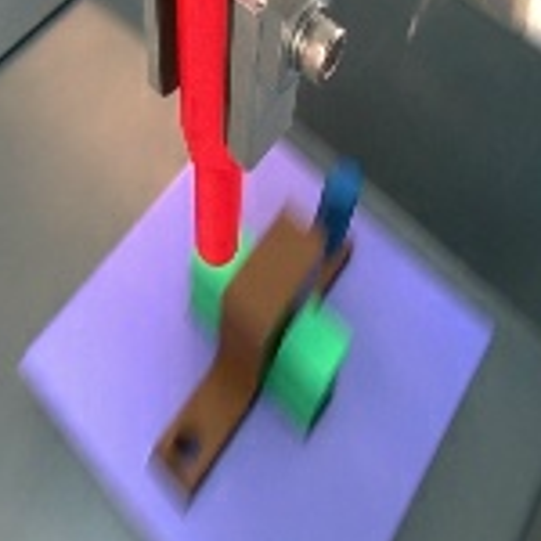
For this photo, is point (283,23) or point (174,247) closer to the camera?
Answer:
Point (283,23).
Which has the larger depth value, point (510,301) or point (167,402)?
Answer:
Point (510,301).
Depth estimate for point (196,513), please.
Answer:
Approx. 0.343m.
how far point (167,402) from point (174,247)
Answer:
Approx. 0.088m.
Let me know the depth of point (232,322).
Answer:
Approx. 0.319m.
